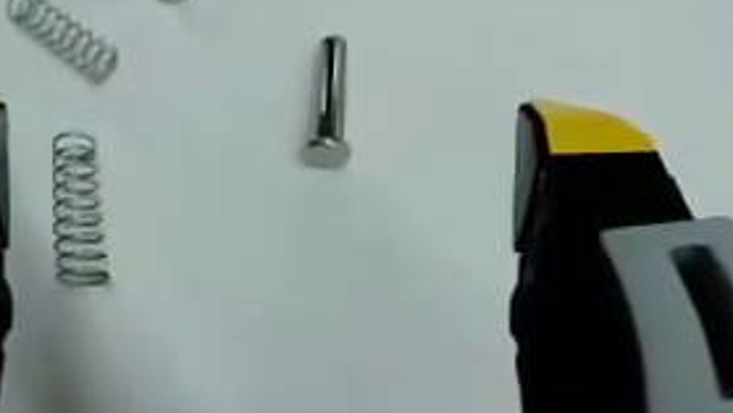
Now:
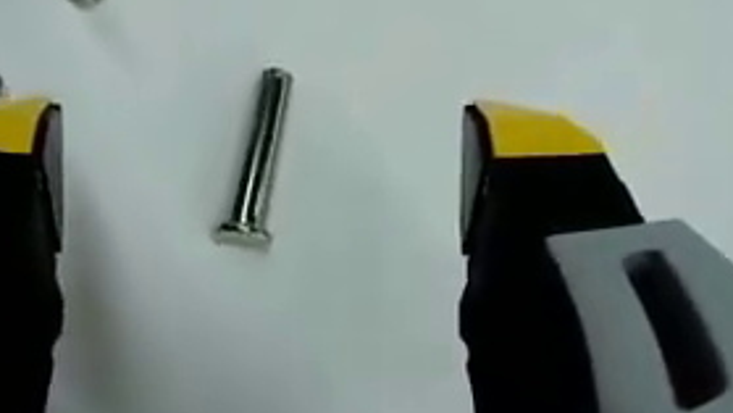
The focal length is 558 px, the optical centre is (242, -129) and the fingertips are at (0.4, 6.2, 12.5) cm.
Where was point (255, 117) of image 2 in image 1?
[321, 68]
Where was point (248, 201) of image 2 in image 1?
[330, 120]
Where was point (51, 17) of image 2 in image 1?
[143, 11]
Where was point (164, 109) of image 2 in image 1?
[246, 70]
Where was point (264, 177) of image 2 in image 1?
[338, 105]
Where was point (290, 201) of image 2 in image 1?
[355, 129]
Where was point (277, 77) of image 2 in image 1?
[333, 42]
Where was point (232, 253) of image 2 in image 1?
[314, 172]
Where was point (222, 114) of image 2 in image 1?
[292, 71]
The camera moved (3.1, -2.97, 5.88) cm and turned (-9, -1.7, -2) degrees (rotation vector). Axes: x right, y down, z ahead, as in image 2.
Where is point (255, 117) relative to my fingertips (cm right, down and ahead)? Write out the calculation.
Same point in image 1: (321, 68)
Lens distortion: noticeable, but triangulation still works here
With the camera's turn undone = (321, 68) rotated by (9, 1.7, 2) degrees = (329, -23)
Disparity in y = -23 - 117 = -140 px
Pixels from centre = -23 - (-129) = 106 px
Depth = (focal length * move down - pixels from centre * move ahead) / disparity = (558 * (-2.97) - 106 * 5.88) / (-140) = (-1657.26 - 623.28) / (-140) = -2280.54 / (-140) = 16.3 cm
Right of the camera: about 0.4 cm
Down from the camera: about 7.7 cm
Offset = (right, down, depth) - fingertips = (0.4, 7.7, 16.3) - (0.4, 6.2, 12.5) = (0.0, 1.5, 3.8) cm
Between the fingers? no
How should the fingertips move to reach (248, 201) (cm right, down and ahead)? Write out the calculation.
Same point in image 1: (330, 120)
Lens distortion: too large to triangulate
Depth by eye: about 13.9 cm
Right of the camera: about 0.2 cm
Down from the camera: about 9.4 cm
Offset = (right, down, depth) - fingertips = (0.2, 9.4, 13.9) - (0.4, 6.2, 12.5) = (-0.2, 3.2, 1.4) cm
Between the fingers? no
